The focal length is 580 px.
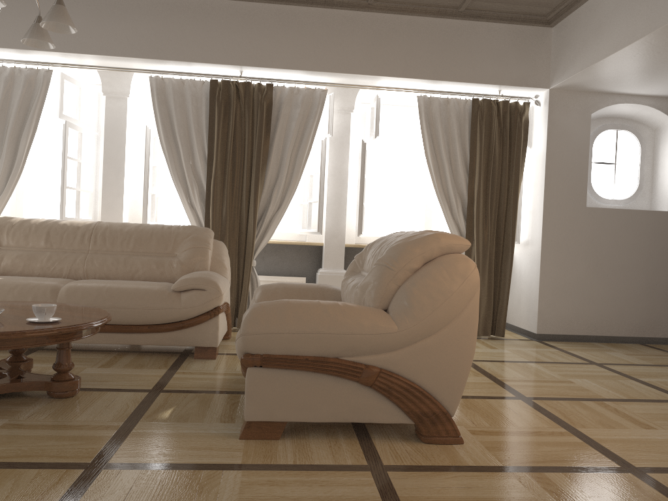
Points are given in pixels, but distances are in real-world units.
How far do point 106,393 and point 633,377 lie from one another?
332 centimetres

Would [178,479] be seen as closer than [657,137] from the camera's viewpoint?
Yes

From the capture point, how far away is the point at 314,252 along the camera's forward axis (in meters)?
6.00

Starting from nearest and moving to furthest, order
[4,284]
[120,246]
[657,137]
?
[4,284]
[120,246]
[657,137]

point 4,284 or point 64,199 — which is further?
point 64,199

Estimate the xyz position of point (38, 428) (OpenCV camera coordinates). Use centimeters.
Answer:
(-122, 73, 239)

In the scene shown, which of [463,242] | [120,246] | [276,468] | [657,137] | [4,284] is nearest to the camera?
[276,468]

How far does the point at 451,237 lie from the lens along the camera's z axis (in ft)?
8.51

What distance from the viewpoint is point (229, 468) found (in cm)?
207

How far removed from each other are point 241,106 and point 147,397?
9.86 feet

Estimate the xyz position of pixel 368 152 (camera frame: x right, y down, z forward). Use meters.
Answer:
(0.37, -1.04, 6.15)

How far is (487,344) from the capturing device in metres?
4.95

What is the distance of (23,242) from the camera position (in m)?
4.29

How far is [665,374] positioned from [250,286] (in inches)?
131

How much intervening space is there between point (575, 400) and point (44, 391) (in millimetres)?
2834

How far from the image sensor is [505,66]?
206 inches

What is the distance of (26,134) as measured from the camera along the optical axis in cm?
500

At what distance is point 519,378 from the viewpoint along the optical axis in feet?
12.2

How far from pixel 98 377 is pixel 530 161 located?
430 centimetres

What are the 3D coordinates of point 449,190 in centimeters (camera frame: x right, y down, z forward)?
(108, -56, 538)

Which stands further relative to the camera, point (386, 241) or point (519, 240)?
point (519, 240)

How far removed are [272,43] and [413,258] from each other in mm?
3204

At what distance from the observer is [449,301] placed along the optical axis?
2435 millimetres
